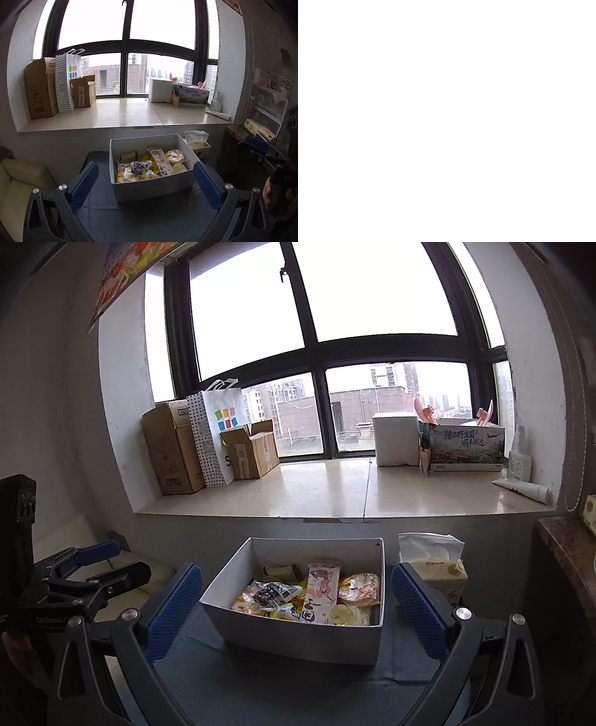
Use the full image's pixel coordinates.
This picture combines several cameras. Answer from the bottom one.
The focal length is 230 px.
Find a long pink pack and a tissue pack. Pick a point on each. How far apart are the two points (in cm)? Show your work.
Long pink pack: pixel (322, 594), depth ≈ 37.6 cm
Tissue pack: pixel (434, 566), depth ≈ 35.4 cm
Difference across the image ≈ 21.4 cm
Depth difference = 37.6 - 35.4 = 2.2 cm
Distance = sqrt(difference across the image^2 + depth difference^2) = sqrt(21.4^2 + 2.2^2) = 21.5 cm
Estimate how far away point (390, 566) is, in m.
0.502
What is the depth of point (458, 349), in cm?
60.8
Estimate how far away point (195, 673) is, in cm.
30.2
